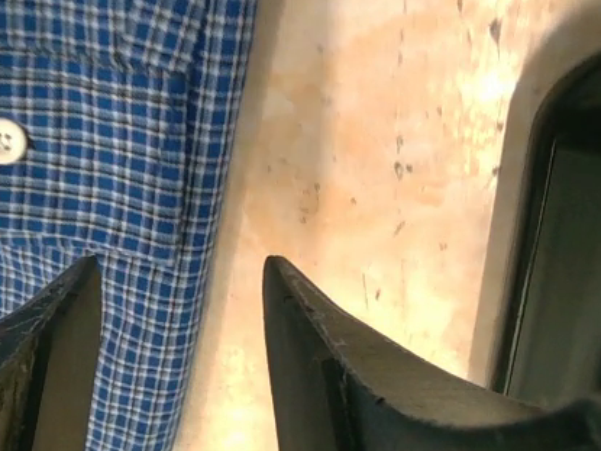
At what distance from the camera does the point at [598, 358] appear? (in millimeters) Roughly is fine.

That's 171 millimetres.

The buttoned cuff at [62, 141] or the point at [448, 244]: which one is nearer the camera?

The buttoned cuff at [62, 141] is nearer.

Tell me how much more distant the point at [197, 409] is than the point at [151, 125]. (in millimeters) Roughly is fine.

66 millimetres farther.

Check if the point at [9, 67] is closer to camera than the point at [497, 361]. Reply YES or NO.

YES

